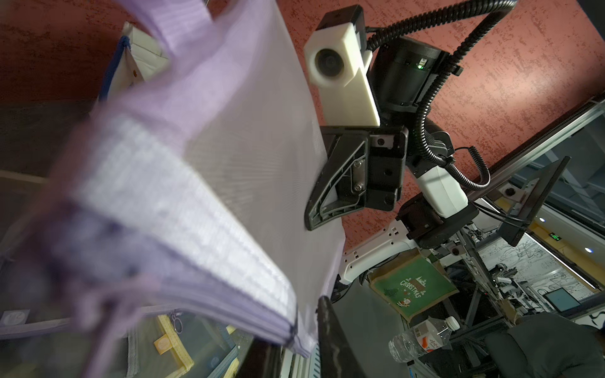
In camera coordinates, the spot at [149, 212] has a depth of 4.2 cm.
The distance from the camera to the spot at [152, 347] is 30.3 cm.
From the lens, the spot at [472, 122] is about 64.8 cm away.
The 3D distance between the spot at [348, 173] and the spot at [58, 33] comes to 64.4 cm.
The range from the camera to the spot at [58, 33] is 42.5 cm.
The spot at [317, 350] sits 51.3 cm from the camera.
